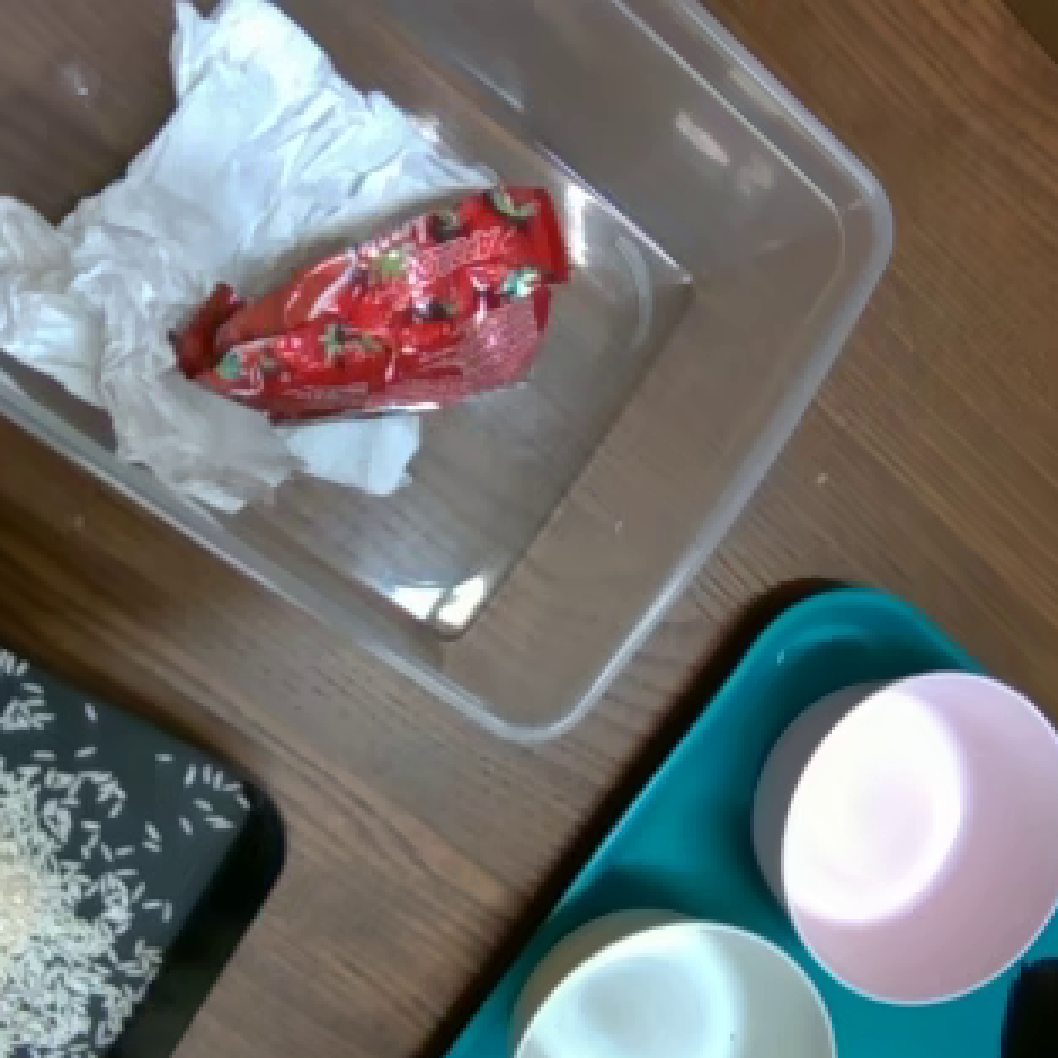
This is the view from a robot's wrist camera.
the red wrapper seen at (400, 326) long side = 113 mm
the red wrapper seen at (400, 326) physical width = 47 mm
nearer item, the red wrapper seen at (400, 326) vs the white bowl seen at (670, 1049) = The red wrapper
